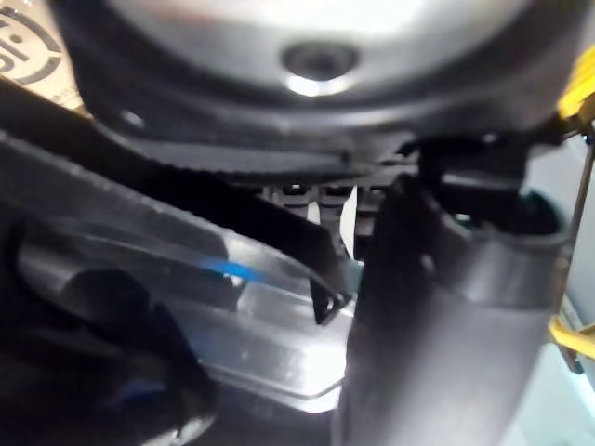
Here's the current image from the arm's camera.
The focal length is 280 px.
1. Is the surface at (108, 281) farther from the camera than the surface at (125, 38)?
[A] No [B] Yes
[B] Yes
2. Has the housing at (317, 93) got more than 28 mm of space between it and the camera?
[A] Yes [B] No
[A] Yes
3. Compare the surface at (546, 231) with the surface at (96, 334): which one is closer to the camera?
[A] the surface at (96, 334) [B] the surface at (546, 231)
[B] the surface at (546, 231)
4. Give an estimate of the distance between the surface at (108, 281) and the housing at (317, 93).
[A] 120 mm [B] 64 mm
[A] 120 mm
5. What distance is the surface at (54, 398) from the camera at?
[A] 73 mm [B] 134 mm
[A] 73 mm
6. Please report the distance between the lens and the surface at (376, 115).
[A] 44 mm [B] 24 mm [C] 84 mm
[A] 44 mm
